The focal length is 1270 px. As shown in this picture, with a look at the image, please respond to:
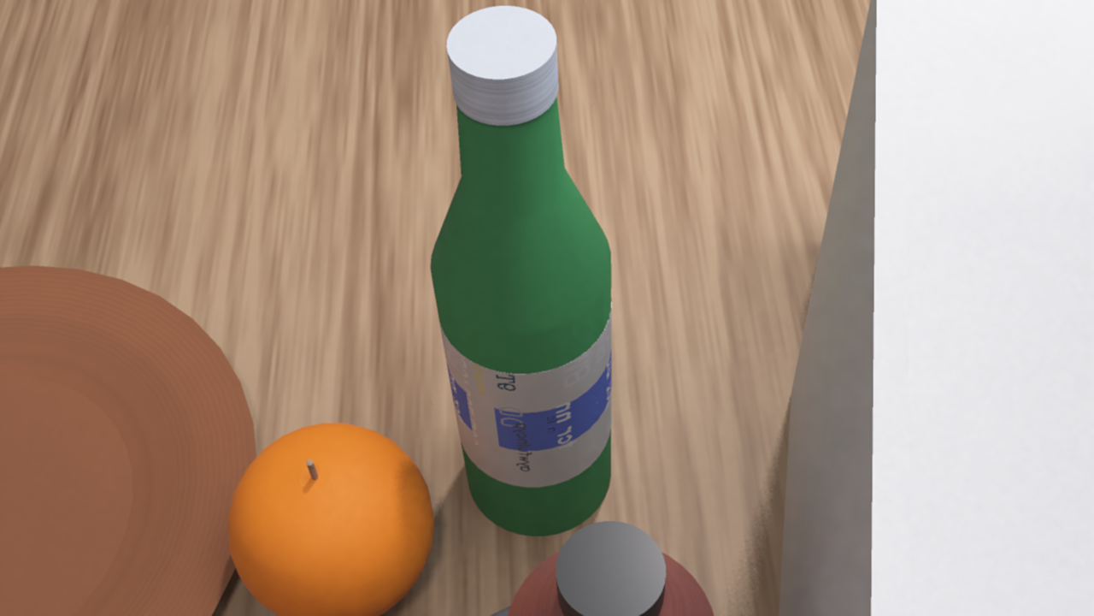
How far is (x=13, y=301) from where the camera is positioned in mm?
581

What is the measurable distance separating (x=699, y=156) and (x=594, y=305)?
246 millimetres

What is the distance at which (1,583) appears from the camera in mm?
503

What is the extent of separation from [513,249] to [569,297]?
27mm

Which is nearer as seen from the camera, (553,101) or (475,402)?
(553,101)

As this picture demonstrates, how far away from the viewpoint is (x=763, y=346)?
0.564 meters

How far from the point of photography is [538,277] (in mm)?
392

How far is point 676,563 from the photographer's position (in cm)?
39.1

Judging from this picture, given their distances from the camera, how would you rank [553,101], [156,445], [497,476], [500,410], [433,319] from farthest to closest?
1. [433,319]
2. [156,445]
3. [497,476]
4. [500,410]
5. [553,101]

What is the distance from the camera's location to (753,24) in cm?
69.5

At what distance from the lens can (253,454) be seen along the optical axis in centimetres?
52.3

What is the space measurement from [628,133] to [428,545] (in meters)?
0.264

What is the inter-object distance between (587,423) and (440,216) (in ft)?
0.632

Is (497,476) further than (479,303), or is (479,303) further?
(497,476)

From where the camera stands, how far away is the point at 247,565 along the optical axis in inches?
17.82

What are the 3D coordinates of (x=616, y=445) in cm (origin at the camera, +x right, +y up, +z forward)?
(2.9, -5.8, 53.6)

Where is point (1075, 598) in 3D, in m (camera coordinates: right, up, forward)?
(0.104, -0.057, 0.251)
